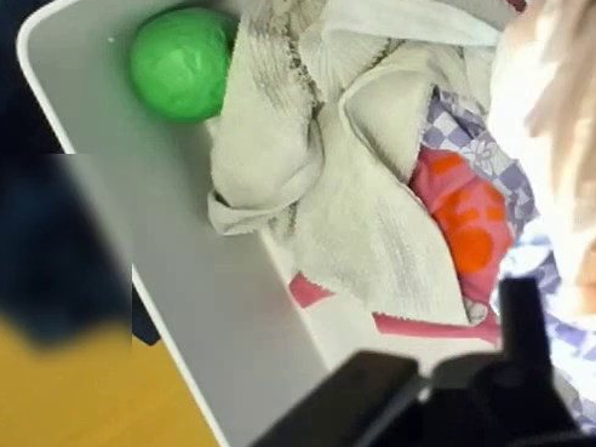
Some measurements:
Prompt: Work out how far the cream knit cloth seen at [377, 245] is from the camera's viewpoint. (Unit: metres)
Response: 0.601 m

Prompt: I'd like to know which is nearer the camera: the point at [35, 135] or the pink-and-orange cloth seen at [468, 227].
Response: the pink-and-orange cloth seen at [468, 227]

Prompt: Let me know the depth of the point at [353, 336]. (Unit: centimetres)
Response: 70.2 cm

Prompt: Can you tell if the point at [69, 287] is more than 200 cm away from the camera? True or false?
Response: false

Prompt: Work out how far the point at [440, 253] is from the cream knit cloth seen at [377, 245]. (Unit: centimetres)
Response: 4.4 cm

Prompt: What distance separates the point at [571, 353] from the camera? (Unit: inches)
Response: 19.3 in

